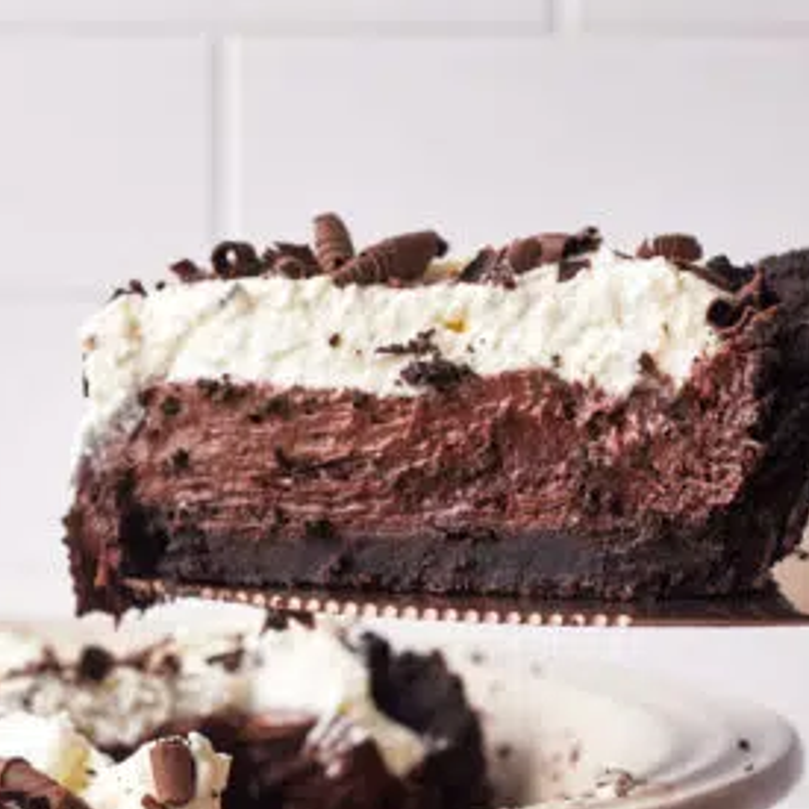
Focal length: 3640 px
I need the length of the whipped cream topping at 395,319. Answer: It comes to about 90mm.
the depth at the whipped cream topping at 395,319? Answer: Looks like 512mm.
